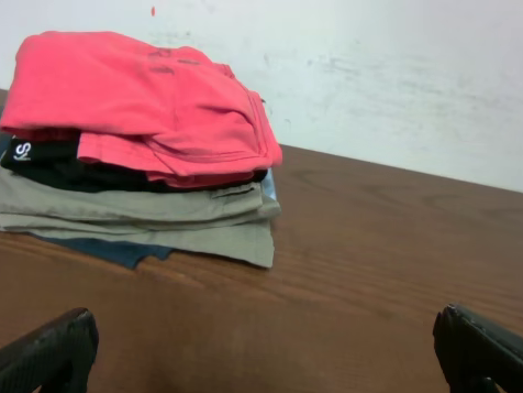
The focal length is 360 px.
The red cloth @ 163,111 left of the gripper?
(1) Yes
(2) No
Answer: (1) Yes
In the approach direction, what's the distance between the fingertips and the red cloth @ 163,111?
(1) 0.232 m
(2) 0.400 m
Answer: (1) 0.232 m
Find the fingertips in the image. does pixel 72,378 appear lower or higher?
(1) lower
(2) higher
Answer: (1) lower
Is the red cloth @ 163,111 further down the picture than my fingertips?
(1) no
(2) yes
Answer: (1) no
